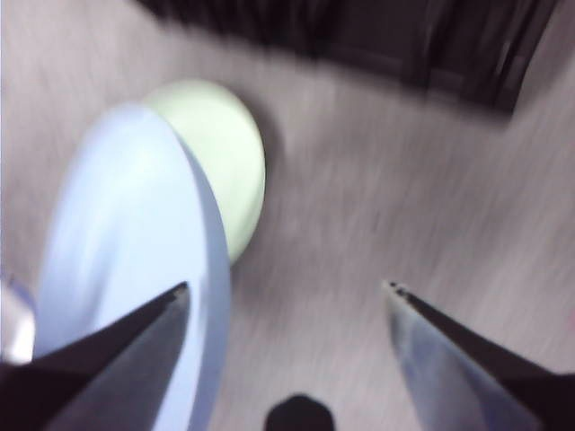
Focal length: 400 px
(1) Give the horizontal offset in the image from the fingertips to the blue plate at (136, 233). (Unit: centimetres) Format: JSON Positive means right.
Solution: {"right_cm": -9.1}
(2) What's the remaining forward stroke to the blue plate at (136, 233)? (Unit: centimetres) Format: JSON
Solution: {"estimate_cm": 9.8}
